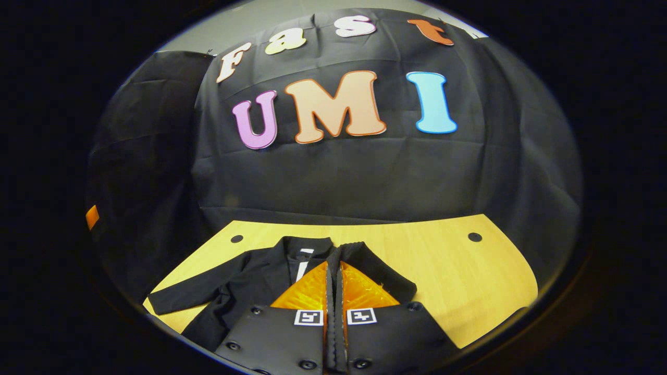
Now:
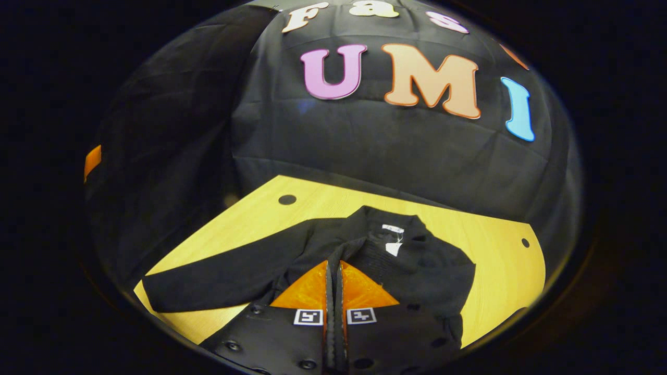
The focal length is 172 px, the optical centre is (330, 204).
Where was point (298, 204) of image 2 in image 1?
[244, 241]
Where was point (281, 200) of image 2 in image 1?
[232, 239]
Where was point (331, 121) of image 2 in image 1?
[264, 168]
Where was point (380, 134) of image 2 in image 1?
[303, 171]
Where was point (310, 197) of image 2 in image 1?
[254, 235]
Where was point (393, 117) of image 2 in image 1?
[308, 154]
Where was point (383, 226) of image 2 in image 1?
[301, 249]
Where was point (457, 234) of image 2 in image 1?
[379, 245]
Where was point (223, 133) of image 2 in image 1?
[188, 187]
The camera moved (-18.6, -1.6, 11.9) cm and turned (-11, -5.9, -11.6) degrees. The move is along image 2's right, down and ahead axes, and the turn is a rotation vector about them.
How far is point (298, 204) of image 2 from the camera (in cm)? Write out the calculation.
Same point in image 1: (244, 241)
Lens distortion: too large to triangulate
Depth by eye: about 50.7 cm
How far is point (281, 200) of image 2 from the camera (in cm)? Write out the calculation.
Same point in image 1: (232, 239)
Lens distortion: too large to triangulate
Depth by eye: about 52.8 cm
